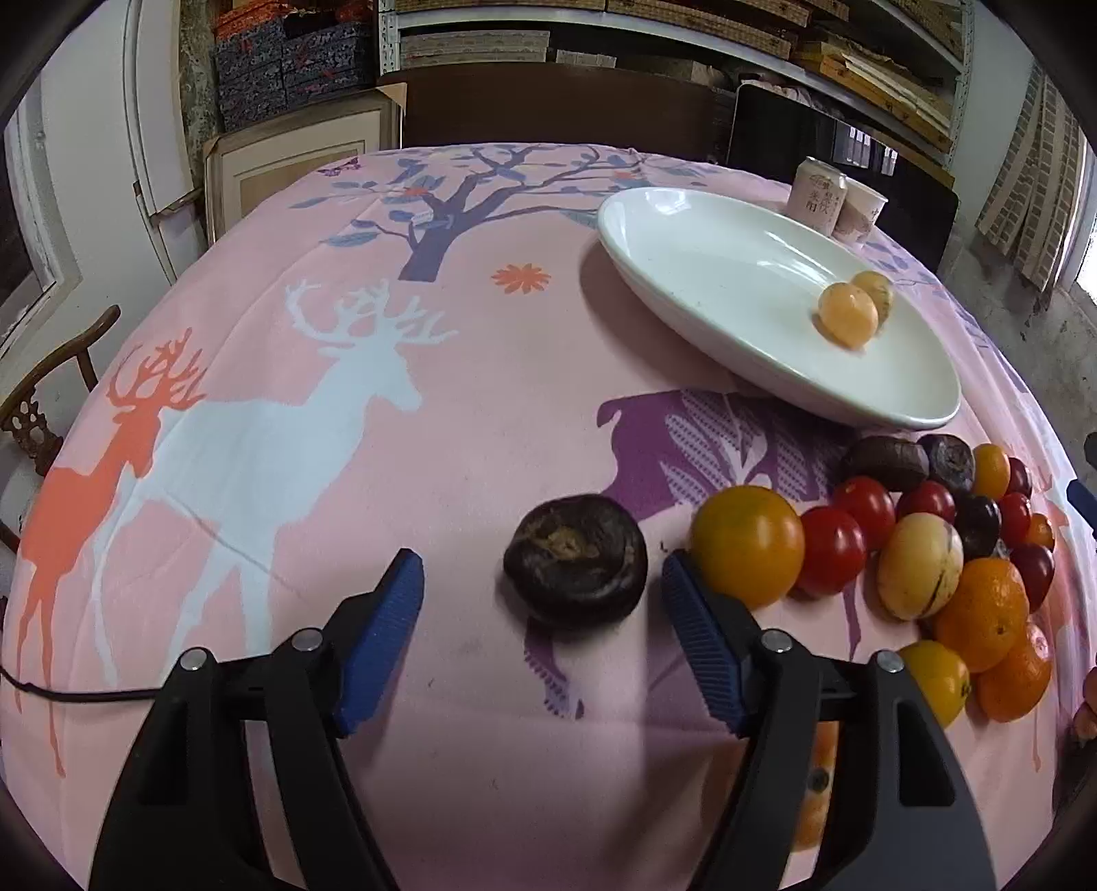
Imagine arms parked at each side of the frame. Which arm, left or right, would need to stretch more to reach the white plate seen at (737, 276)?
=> Left
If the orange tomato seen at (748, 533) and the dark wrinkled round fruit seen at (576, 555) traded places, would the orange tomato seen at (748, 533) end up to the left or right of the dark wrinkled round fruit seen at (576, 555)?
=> Left
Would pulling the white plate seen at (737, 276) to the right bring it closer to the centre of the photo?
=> No
